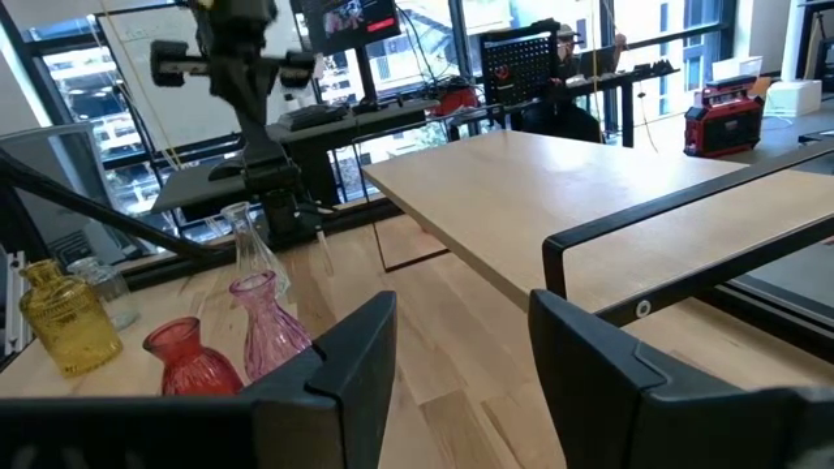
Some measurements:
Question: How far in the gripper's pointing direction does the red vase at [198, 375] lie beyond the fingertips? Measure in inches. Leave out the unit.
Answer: 5.7

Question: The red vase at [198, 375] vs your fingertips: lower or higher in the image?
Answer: Lower

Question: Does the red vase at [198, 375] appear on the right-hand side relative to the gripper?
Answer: No

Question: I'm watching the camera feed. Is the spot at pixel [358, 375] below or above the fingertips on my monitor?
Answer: Below

